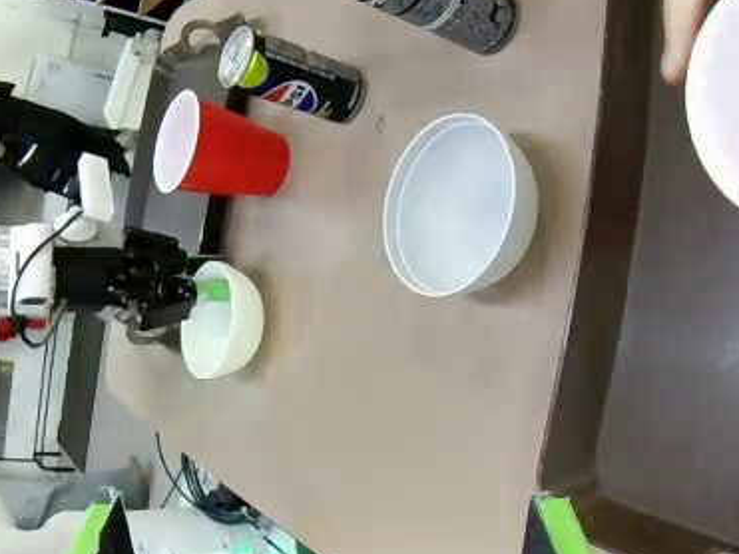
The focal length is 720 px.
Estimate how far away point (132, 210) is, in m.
0.991
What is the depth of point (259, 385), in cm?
67.4
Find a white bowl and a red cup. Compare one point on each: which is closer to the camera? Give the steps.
White bowl: pixel (461, 204), depth ≈ 47.1 cm
Red cup: pixel (210, 152), depth ≈ 61.1 cm
Comparison: 47.1 < 61.1
Answer: white bowl
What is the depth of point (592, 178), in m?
0.359
